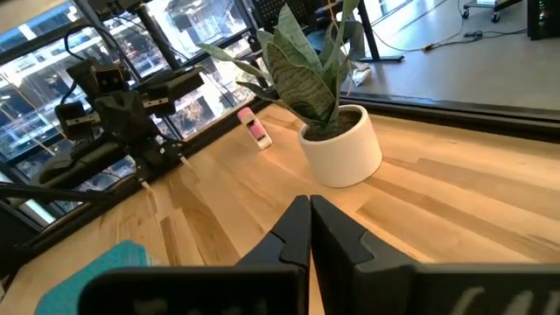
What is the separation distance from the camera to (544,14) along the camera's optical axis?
2404 mm

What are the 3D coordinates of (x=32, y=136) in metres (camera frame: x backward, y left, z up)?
(-3.105, 2.802, 0.246)

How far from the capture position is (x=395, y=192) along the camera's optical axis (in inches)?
13.30

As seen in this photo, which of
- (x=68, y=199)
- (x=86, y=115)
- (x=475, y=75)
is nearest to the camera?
(x=86, y=115)

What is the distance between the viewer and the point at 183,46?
139.74 inches

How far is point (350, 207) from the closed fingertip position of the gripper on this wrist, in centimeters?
25.1

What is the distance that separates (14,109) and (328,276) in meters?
4.154

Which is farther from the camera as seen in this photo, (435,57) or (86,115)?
(435,57)

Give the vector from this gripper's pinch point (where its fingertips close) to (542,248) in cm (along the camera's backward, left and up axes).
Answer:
(-11.2, -19.2, -5.2)

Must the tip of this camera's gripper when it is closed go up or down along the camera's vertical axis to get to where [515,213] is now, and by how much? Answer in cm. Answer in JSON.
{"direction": "down", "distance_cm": 3.1}

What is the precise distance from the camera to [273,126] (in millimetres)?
678

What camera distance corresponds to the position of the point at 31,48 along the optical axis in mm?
2984

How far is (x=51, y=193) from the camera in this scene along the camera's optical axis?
2.054 ft

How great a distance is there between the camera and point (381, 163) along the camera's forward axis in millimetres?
391

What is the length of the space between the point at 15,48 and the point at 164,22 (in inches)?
59.94

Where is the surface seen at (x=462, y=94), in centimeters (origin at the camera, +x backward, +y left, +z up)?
(-231.8, -145.9, 53.0)

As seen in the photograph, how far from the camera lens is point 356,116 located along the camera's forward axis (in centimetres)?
38.8

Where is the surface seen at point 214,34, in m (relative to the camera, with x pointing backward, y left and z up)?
(-3.673, 0.920, 1.623)

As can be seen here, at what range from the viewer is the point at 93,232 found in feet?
2.020

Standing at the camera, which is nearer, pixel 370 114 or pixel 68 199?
pixel 370 114

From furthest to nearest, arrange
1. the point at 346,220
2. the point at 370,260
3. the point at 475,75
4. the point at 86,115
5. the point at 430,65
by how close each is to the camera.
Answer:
the point at 430,65, the point at 475,75, the point at 86,115, the point at 346,220, the point at 370,260

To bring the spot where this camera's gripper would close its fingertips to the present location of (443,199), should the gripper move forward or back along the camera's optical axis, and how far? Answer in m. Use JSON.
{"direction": "forward", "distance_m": 0.190}

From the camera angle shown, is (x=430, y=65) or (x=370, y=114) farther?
(x=430, y=65)

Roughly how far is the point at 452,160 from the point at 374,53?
3785 millimetres

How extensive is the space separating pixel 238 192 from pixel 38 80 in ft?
12.404

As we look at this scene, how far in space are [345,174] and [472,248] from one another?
0.164 meters

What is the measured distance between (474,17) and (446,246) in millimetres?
4451
